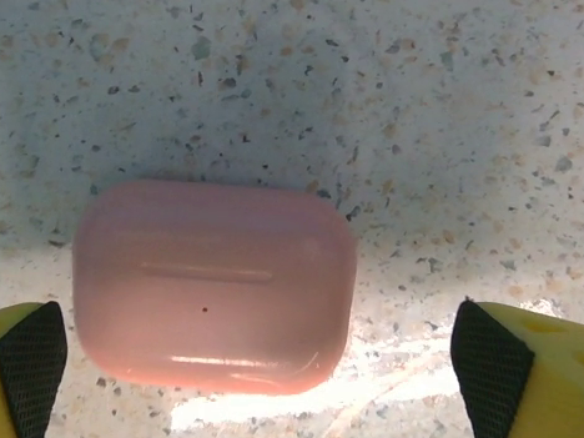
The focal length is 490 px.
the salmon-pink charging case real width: 5.7 centimetres
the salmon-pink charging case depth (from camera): 9.5 centimetres
